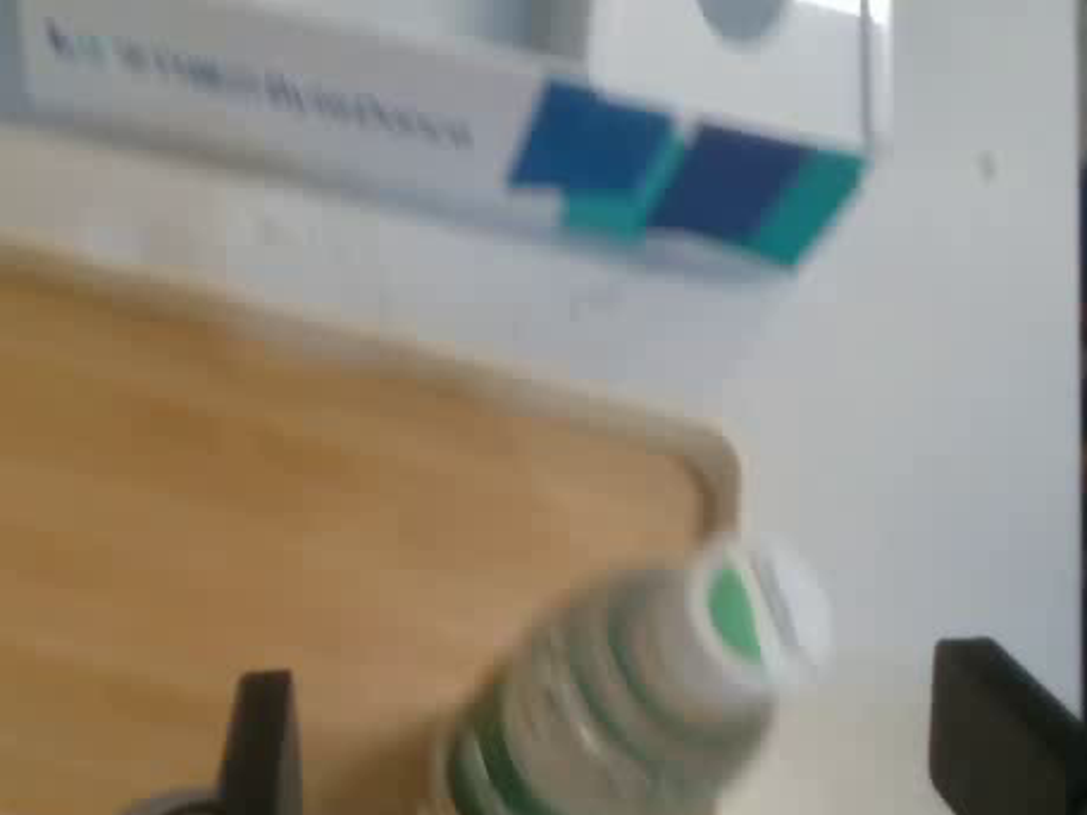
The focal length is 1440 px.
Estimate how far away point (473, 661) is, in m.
0.474
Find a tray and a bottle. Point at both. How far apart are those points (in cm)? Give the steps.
Tray: pixel (94, 492), depth ≈ 47.6 cm
Bottle: pixel (609, 735), depth ≈ 34.6 cm
Gap in the image plane ≈ 15.6 cm
Depth gap = 47.6 − 34.6 = 13.0 cm
Total distance = √(gap in the image plane² + depth gap²) = √(15.6² + 13.0²) = 20.3 cm
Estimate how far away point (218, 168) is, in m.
0.539
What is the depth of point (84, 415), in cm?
48.6
